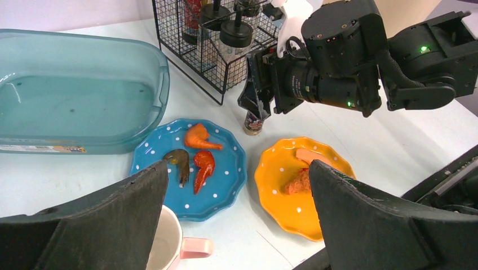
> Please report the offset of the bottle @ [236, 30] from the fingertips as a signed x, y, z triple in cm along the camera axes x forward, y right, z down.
(30.0, -0.6, -21.4)
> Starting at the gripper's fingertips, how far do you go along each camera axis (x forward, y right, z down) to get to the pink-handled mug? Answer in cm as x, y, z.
(11.6, -7.1, 10.5)
